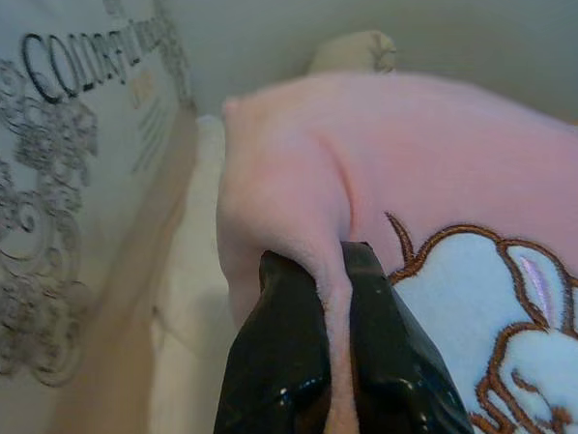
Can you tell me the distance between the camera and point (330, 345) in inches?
2.49

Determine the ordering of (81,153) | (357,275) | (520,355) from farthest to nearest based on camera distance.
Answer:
(81,153)
(520,355)
(357,275)

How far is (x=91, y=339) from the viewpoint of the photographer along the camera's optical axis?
0.297 meters

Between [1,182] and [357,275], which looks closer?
[357,275]

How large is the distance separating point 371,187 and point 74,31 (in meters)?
0.394

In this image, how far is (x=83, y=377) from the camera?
276mm

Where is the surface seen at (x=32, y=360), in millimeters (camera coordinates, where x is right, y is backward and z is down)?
(-145, -224, 81)

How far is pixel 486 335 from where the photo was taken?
0.327ft

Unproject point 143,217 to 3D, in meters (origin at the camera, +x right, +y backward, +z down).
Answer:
(-0.185, -0.505, 0.002)

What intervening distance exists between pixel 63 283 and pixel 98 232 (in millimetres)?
83

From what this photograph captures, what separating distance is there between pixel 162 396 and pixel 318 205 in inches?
13.83

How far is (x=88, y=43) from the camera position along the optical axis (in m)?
0.413

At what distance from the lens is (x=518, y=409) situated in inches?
3.52

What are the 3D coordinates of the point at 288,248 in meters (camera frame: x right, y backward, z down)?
(0.000, -0.076, 0.006)

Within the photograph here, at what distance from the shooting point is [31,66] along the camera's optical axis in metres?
0.287

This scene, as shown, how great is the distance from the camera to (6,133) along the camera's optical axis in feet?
0.792

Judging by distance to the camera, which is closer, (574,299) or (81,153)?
(574,299)

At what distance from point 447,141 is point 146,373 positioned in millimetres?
348

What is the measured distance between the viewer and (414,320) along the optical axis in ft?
0.221

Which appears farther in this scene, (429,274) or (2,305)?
(2,305)

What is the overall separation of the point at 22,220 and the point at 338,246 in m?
0.232

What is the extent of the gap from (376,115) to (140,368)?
0.333 meters

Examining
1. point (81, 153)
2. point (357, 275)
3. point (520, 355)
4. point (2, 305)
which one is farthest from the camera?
point (81, 153)
